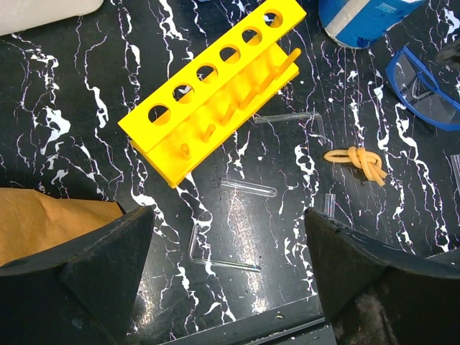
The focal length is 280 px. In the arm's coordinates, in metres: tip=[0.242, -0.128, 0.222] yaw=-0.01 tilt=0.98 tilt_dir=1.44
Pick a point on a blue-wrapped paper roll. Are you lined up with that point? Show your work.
Blue-wrapped paper roll: pixel (355, 23)
Spot straight below the gripper: (199, 206)
Error right in the image ≈ 0.192 m
Error up in the image ≈ 0.240 m
Image right, in the arm's axes = (cos(yaw), sin(yaw)) = (cos(-0.01), sin(-0.01)) = (1.000, -0.010)
Image up, in the arm's axes = (-sin(yaw), cos(yaw)) = (0.010, 1.000)
Move = error right · image right + error up · image up = 0.192 · (1.000, -0.010) + 0.240 · (0.010, 1.000) = (0.194, 0.238) m
Target = tip + move = (0.242, -0.128) + (0.194, 0.238) = (0.436, 0.110) m
Length of the move = √(0.194² + 0.238²) = 0.307 m
Lined up (within 0.02 m)? 0.307 ≥ 0.02, so no
